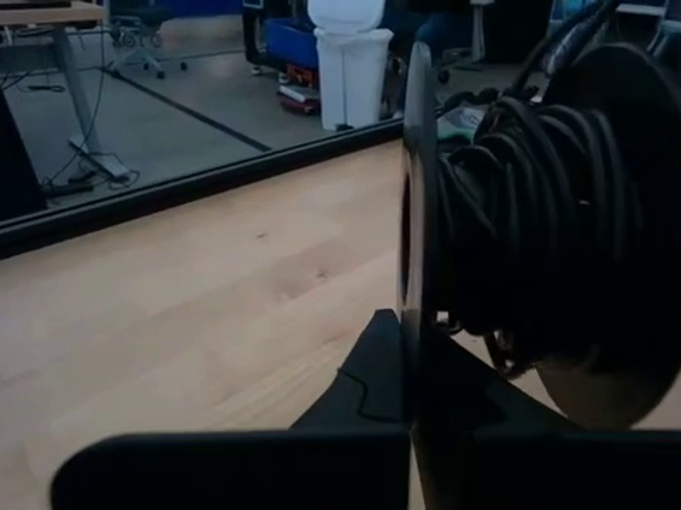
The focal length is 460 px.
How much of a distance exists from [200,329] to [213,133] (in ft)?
9.353

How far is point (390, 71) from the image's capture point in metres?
2.911

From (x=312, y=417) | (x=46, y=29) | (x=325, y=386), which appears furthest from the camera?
(x=46, y=29)

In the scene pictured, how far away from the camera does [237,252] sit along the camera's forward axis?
342 mm

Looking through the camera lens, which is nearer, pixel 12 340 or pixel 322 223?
pixel 12 340

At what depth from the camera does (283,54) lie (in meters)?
3.330

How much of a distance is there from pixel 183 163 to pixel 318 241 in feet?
7.729

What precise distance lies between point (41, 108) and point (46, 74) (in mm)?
1211

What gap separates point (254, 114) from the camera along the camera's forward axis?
10.658ft

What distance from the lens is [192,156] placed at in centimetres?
259.3

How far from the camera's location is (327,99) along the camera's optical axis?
2.841 m

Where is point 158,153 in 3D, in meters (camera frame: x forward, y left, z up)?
(2.622, 1.015, 0.566)

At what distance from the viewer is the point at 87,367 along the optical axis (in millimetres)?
248

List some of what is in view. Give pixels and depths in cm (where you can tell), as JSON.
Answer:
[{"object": "cord", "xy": [512, 228]}, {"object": "spool", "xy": [576, 241], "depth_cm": 8.8}]

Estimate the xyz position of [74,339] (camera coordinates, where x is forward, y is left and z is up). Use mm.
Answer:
(266, 150, -48)

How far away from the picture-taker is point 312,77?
125.59 inches

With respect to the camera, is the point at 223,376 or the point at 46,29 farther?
the point at 46,29

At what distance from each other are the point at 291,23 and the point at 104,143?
1460 millimetres
